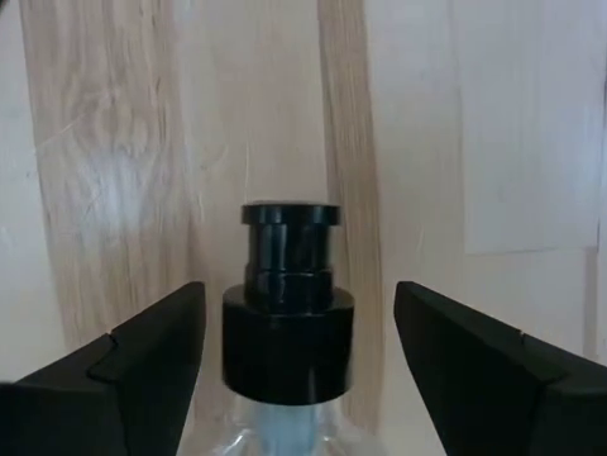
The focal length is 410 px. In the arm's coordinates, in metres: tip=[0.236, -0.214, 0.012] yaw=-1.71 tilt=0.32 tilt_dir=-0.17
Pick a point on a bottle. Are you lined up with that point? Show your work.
Bottle: at (286, 310)
Going straight down, the gripper lands at: (303, 303)
Error right in the picture: about -0.005 m
Error up in the picture: about 0.001 m
Picture right, in the arm's axes = (cos(yaw), sin(yaw)) = (cos(-1.71), sin(-1.71)) = (-0.139, -0.990)
Picture up, in the arm's axes = (-sin(yaw), cos(yaw)) = (0.990, -0.139)
Move = error right * picture right + error up * picture up = -0.005 * (-0.139, -0.990) + 0.001 * (0.990, -0.139) = (0.002, 0.005) m
New position = tip + move = (0.236, -0.214) + (0.002, 0.005) = (0.238, -0.209) m
Length of the move = sqrt(0.002^2 + 0.005^2) = 0.005 m
Lined up (within 0.02 m)? 0.005 < 0.02, so yes
